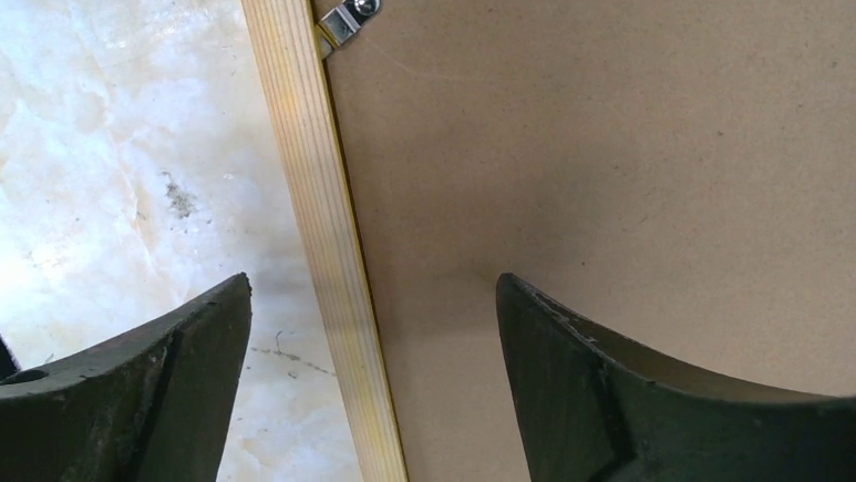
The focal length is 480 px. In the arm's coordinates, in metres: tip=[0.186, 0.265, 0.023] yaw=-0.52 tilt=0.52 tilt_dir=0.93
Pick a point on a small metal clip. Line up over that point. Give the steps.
Small metal clip: pixel (346, 19)
Going straight down, the gripper lands at: (373, 280)
Error right in the picture ≈ -0.007 m
Error up in the picture ≈ 0.077 m
Picture right, in the arm's axes = (cos(yaw), sin(yaw)) = (cos(-0.52), sin(-0.52)) = (0.868, -0.497)
Picture up, in the arm's axes = (-sin(yaw), cos(yaw)) = (0.497, 0.868)
Move = error right × picture right + error up × picture up = -0.007 × (0.868, -0.497) + 0.077 × (0.497, 0.868) = (0.032, 0.070) m
New position = tip + move = (0.186, 0.265) + (0.032, 0.070) = (0.218, 0.335) m
Distance to move = √(0.032² + 0.070²) = 0.077 m
Already lined up (within 0.02 m)? 0.077 ≥ 0.02, so no
